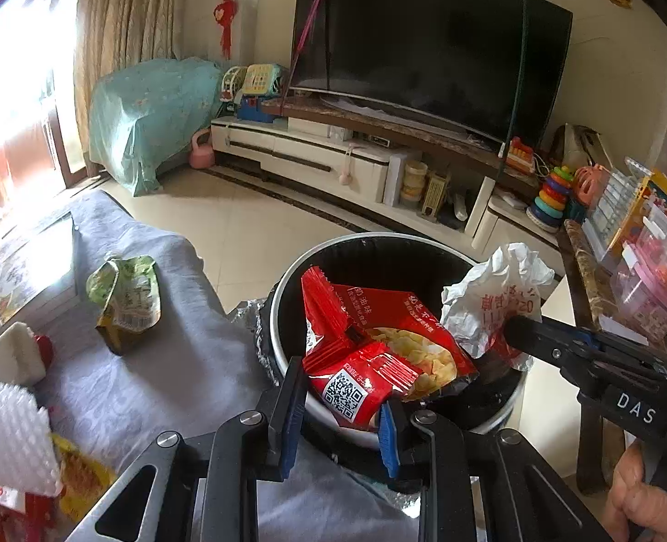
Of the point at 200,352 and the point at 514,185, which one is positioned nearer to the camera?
the point at 200,352

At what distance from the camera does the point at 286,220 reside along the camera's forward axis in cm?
115.9

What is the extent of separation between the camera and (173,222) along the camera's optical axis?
1119 mm

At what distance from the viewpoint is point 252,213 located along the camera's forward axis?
1183mm

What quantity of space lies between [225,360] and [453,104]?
42.95 inches

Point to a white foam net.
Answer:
[3, 432]

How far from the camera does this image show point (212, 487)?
43 millimetres

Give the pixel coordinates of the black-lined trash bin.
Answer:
[287, 281]

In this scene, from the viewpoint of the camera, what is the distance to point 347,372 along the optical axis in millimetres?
99

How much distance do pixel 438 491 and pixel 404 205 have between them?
1.094 metres

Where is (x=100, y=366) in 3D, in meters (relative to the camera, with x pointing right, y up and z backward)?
(-0.185, -0.072, -0.157)

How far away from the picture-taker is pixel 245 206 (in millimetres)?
1216

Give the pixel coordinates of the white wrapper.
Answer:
(494,295)

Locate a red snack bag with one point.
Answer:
[370,344]

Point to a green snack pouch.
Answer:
(124, 295)

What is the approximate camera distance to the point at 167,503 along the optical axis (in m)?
0.037

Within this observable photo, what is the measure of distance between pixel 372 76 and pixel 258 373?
1.194 metres

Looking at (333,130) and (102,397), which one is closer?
(102,397)

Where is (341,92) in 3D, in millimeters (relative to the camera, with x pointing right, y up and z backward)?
(38, 786, -1070)

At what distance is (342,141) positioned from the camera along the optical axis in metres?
1.056

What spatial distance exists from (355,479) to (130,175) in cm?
169.1

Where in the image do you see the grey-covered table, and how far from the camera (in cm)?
(186,359), 17.7 cm

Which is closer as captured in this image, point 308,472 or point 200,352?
point 308,472
